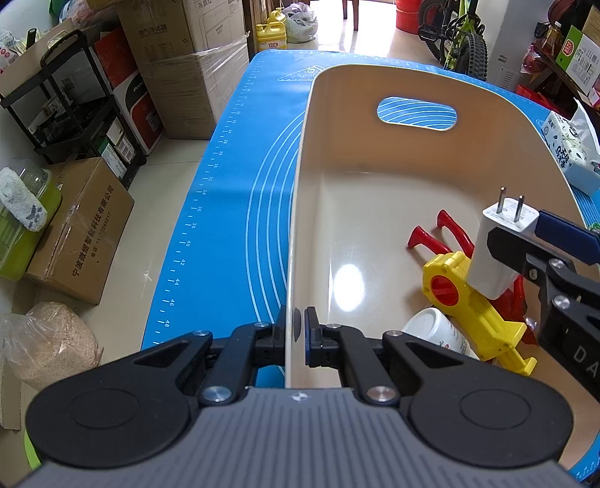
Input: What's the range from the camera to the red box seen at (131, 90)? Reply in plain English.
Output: Roughly 72.9 cm from the viewpoint.
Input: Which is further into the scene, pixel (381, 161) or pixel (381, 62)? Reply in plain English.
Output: I'd go with pixel (381, 62).
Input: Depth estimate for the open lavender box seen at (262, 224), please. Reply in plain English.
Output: I can't find the open lavender box in this picture.
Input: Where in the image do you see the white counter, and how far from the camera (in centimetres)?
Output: I'd need a view that shows the white counter, and this one doesn't.
